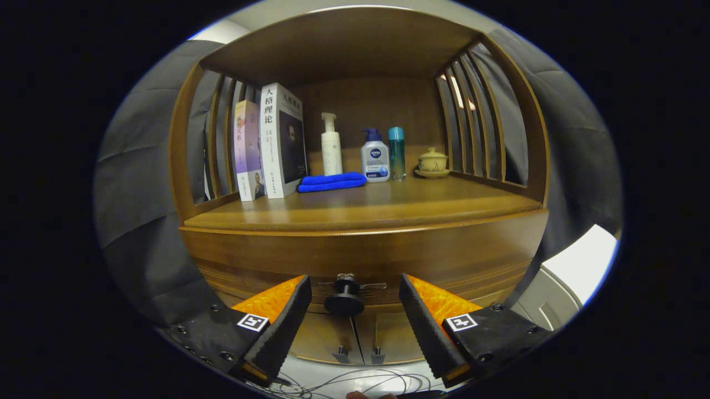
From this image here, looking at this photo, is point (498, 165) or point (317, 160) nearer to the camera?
point (498, 165)

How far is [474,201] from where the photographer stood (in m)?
0.193

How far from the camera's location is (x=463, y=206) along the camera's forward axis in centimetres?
17.8

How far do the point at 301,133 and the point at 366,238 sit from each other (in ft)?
1.238

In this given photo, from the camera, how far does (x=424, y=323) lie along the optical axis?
0.247ft

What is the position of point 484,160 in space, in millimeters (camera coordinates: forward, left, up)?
(287, -246, 106)

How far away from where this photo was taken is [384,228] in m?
0.161

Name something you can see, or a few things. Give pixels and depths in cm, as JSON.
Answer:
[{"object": "teal bottle", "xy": [396, 152], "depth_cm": 38.3}, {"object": "blue pump", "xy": [374, 156], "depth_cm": 36.9}, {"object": "white pump bottle", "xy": [331, 145], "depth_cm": 37.2}, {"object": "countertop", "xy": [360, 208], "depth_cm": 20.8}, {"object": "lidded cup", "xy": [432, 162], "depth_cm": 37.8}, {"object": "folded blue cloth", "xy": [331, 182], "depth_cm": 33.7}]

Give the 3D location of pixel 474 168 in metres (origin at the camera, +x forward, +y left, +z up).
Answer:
(0.330, -0.249, 0.097)

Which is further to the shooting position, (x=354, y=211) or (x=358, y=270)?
(x=354, y=211)

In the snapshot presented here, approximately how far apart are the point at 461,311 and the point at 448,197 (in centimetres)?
18.0

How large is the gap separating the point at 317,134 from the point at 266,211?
0.333 metres

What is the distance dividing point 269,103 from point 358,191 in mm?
259

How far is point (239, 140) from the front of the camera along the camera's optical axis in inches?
10.47

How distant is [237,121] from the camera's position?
0.255 metres

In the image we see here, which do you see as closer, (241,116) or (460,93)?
(241,116)

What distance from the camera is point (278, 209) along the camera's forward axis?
22.5cm

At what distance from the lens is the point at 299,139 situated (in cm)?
39.1
